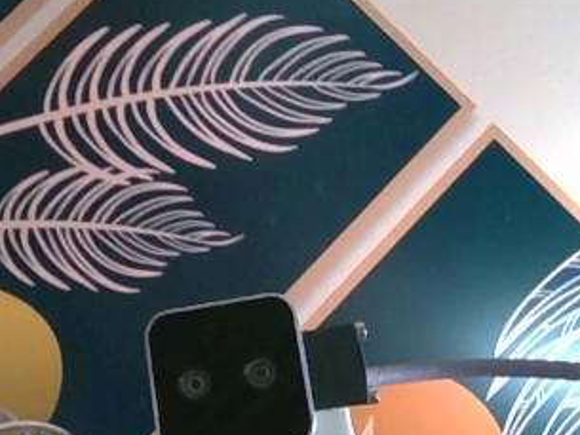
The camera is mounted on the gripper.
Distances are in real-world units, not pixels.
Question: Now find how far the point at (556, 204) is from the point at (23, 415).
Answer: About 0.521 m

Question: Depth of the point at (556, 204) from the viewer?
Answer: About 0.732 m

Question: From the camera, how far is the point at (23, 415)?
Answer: About 0.620 m

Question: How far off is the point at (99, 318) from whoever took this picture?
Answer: About 0.645 m

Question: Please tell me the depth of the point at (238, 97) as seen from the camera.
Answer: About 0.695 m

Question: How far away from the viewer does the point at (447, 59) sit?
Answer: About 0.734 m

